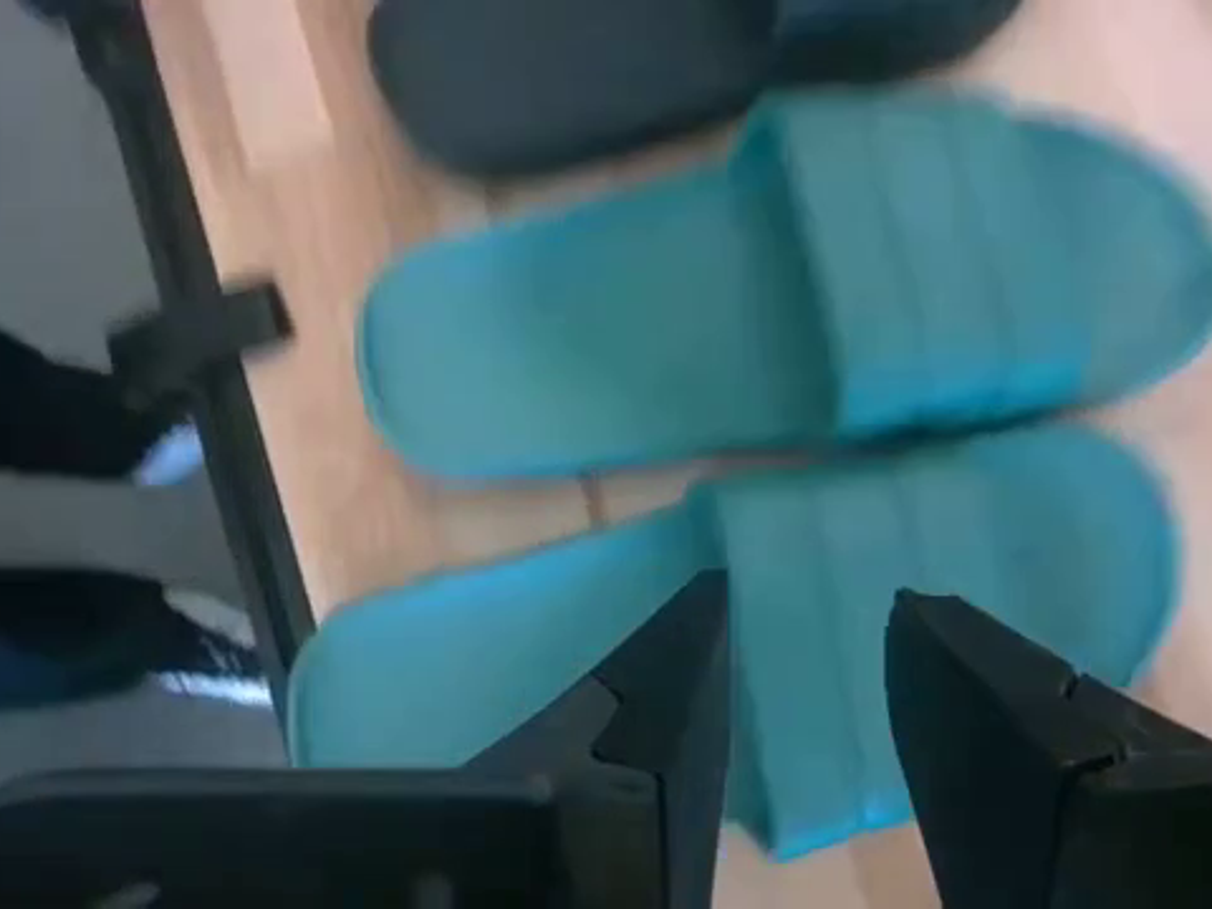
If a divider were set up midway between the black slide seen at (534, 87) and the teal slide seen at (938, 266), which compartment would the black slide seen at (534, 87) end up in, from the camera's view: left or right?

Left

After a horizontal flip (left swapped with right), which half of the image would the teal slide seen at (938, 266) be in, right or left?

Left

